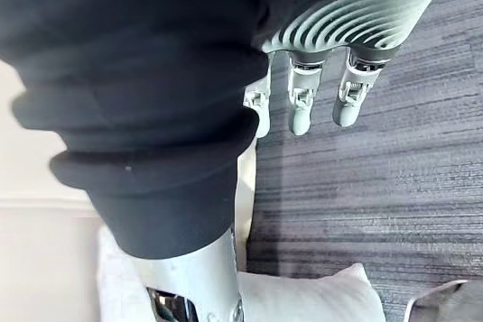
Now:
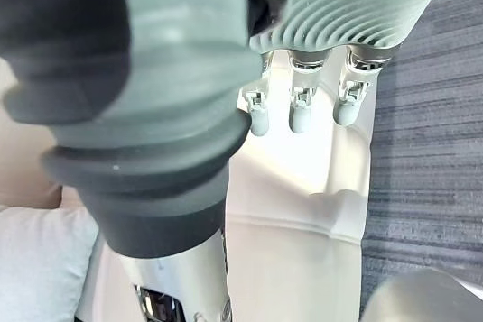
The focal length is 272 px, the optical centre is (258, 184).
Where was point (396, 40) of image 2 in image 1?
on the gripper
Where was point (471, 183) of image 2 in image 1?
[351, 175]
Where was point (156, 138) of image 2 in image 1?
moved
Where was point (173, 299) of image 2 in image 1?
on the gripper
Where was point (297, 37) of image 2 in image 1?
on the gripper
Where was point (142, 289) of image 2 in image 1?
on the gripper
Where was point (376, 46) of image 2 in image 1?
on the gripper
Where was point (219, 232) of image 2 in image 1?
on the gripper
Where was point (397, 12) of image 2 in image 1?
on the gripper
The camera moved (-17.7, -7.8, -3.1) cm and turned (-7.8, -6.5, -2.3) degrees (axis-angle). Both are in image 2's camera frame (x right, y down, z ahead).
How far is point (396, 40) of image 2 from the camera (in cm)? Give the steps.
Match in image 1: it moves with the camera, so can't triangulate
Depth by eye ≈ 9.1 cm
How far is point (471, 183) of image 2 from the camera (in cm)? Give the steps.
Match in image 1: (351, 175)
Lens distortion: small
Corrected for the turn = (351, 175) rotated by (7.8, 6.5, 2.3) degrees = (390, 141)
Parallax in x = 390 - 471 = -81 px
Pixels from centre = 390 - 258 = 132 px
Depth = (focal length × move right - pixels from centre × move ahead) / parallax = (272 × (-17.7) - 132 × (-3.1)) / (-81) = (-4814.4 - (-409.2)) / (-81) = -4405.2 / (-81) = 54.4 cm
